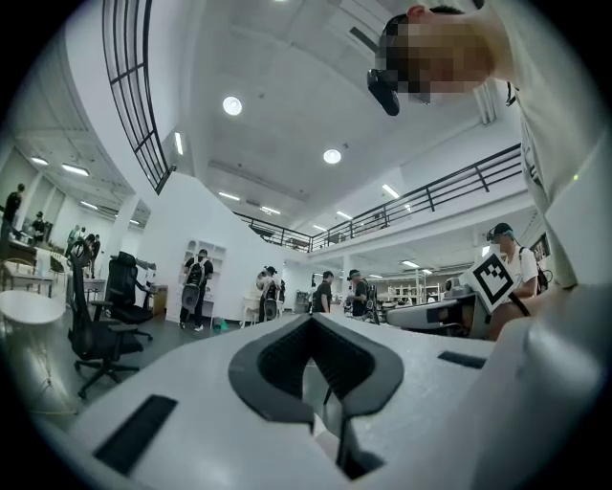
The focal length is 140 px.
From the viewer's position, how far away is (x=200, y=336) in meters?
1.98

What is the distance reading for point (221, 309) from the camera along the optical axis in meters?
3.09

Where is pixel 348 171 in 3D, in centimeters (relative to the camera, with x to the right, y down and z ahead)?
(166.1, -290.5, 530.5)

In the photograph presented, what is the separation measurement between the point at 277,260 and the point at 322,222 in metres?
5.56

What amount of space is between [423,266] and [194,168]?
10.04 metres

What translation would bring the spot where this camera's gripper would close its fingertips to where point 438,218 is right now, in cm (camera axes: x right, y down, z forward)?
(269.2, -58.1, 223.2)

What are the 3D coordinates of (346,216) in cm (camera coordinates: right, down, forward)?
(229.6, -159.8, 811.5)

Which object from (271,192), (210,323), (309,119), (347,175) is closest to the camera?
(210,323)

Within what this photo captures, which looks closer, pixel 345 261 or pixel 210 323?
pixel 210 323

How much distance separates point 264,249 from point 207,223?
1.73m

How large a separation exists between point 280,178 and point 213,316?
6001 mm

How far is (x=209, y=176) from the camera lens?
6.31 meters

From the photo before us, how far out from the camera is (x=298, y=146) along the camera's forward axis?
4.72 m

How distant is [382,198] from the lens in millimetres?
6277

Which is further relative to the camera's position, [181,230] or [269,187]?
[269,187]

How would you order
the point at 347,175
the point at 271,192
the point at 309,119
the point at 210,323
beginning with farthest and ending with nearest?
the point at 271,192 → the point at 347,175 → the point at 309,119 → the point at 210,323

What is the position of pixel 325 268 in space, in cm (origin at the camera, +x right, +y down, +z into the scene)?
(94.2, 122.3, 719.9)

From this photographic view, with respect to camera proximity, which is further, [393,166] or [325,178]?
[325,178]

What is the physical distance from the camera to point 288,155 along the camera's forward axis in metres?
5.15

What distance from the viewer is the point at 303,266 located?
7.19m

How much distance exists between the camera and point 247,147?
16.060 ft

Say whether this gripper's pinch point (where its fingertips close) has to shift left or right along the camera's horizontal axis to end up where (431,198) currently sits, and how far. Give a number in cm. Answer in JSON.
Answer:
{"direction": "right", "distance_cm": 287.5}

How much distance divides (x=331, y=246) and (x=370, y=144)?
3800mm

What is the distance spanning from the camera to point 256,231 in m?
5.74

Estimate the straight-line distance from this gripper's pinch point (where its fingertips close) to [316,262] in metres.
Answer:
6.53

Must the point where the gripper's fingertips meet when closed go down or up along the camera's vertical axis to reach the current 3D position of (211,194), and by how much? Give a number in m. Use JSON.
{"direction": "up", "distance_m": 1.444}

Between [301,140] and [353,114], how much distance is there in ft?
6.34
